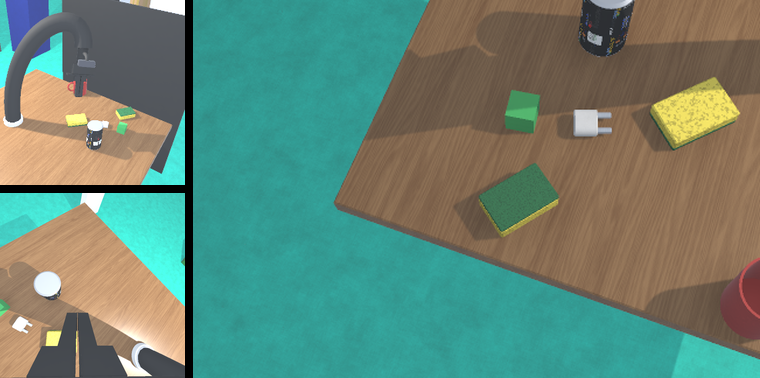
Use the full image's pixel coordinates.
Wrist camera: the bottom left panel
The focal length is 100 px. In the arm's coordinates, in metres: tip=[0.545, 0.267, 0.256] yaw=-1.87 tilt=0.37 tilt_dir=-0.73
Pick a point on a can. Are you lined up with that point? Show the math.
Can: at (47, 285)
Going straight down, the gripper lands at: (67, 312)
Error right in the image ≈ -0.058 m
Error up in the image ≈ 0.069 m
Image right, in the arm's axes = (cos(yaw), sin(yaw)) = (cos(-1.87), sin(-1.87)) = (-0.295, -0.956)
Image up, in the arm's axes = (-sin(yaw), cos(yaw)) = (0.956, -0.295)
Move = error right × image right + error up × image up = -0.058 × (-0.295, -0.956) + 0.069 × (0.956, -0.295) = (0.083, 0.035) m
Goal = tip + move = (0.545, 0.267) + (0.083, 0.035) = (0.628, 0.302) m
Length of the move = √(0.083² + 0.035²) = 0.090 m
Lined up (within 0.02 m)? 0.090 ≥ 0.02, so no
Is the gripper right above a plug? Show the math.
Plug: at (21, 324)
Going straight down, the gripper lands at: (67, 312)
Error right in the image ≈ -0.142 m
Error up in the image ≈ -0.033 m
Image right, in the arm's axes = (cos(yaw), sin(yaw)) = (cos(-1.87), sin(-1.87)) = (-0.295, -0.956)
Image up, in the arm's axes = (-sin(yaw), cos(yaw)) = (0.956, -0.295)
Move = error right × image right + error up × image up = -0.142 × (-0.295, -0.956) + (-0.033) × (0.956, -0.295) = (0.010, 0.145) m
Goal = tip + move = (0.545, 0.267) + (0.010, 0.145) = (0.555, 0.412) m
Length of the move = √(0.010² + 0.145²) = 0.145 m
Lined up (within 0.02 m)? 0.145 ≥ 0.02, so no
